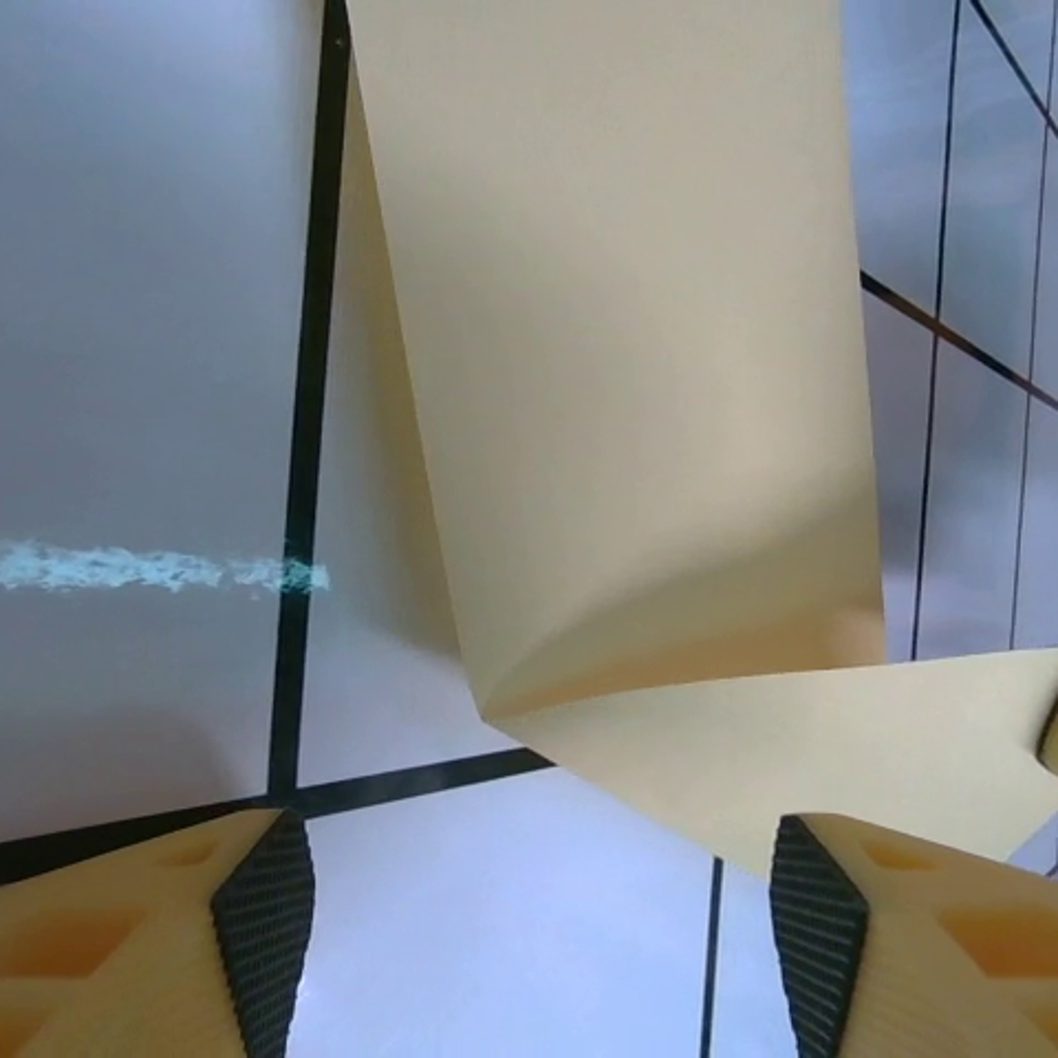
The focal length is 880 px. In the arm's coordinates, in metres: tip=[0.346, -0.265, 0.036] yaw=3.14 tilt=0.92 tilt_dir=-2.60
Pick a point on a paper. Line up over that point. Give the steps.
Paper: pixel (613, 186)
Spot straight below the gripper: (384, 794)
Offset right in the image ≈ 0.038 m
Offset up in the image ≈ 0.085 m
Image right, in the arm's axes = (cos(yaw), sin(yaw)) = (cos(3.14), sin(3.14)) = (-1.000, 0.002)
Image up, in the arm's axes = (-sin(yaw), cos(yaw)) = (-0.002, -1.000)
Move = offset right × image right + offset up × image up = 0.038 × (-1.000, 0.002) + 0.085 × (-0.002, -1.000) = (-0.038, -0.085) m
Target = tip + move = (0.346, -0.265) + (-0.038, -0.085) = (0.308, -0.350) m
Length of the move = √((-0.038)² + (-0.085)²) = 0.093 m
Already lined up (within 0.02 m)? 0.093 ≥ 0.02, so no
